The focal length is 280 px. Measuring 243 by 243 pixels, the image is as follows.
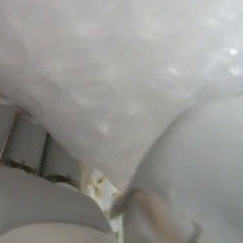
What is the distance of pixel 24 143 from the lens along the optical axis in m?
0.094

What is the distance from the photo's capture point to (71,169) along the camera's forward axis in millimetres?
100

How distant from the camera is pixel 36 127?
10.0cm

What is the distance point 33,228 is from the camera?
0.199 ft

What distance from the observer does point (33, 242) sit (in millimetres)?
58

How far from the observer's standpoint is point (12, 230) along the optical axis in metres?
0.058

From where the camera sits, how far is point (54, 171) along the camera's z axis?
0.096 metres

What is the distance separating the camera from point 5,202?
2.44 inches

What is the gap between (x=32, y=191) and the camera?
69 mm
